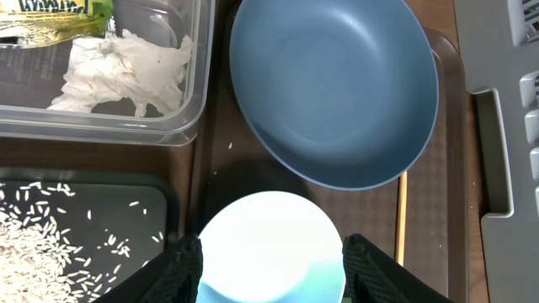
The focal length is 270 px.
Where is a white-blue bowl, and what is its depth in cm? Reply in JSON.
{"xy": [269, 236], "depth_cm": 23.7}
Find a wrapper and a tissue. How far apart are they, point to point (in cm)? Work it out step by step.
Wrapper: at (50, 13), depth: about 18.1 cm
Tissue: at (127, 71), depth: about 18.0 cm
Offset in the image plane: about 6.5 cm
Depth offset = 18.1 - 18.0 = 0.1 cm
Distance = sqrt(offset in the image plane^2 + depth offset^2) = sqrt(6.5^2 + 0.1^2) = 6.5 cm
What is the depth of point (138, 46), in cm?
17.8
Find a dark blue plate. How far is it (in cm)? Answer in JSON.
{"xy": [333, 87], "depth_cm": 27.7}
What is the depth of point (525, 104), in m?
0.289
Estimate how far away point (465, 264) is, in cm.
29.7
